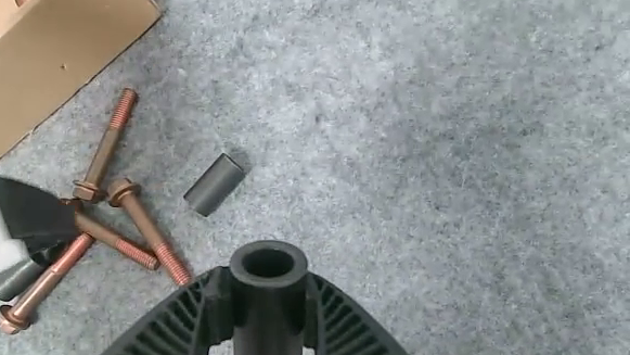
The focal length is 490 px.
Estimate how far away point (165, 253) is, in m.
0.279
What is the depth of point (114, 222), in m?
0.301
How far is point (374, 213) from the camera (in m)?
0.261
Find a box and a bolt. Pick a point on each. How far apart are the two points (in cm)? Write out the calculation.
Box: pixel (36, 52), depth ≈ 27.9 cm
Bolt: pixel (86, 189), depth ≈ 29.2 cm
Offset in the image plane ≈ 8.0 cm
Depth offset = 29.2 - 27.9 = 1.3 cm
Total distance = √(offset in the image plane² + depth offset²) = √(8.0² + 1.3²) = 8.1 cm
